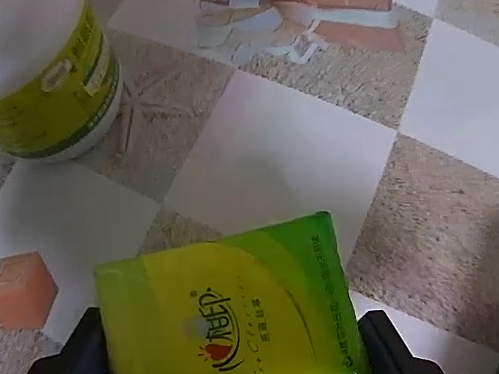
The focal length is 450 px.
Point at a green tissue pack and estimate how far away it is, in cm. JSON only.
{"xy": [236, 325], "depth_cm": 10.2}
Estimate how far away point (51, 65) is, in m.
0.116
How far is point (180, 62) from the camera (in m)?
0.175
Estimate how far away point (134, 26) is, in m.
0.184
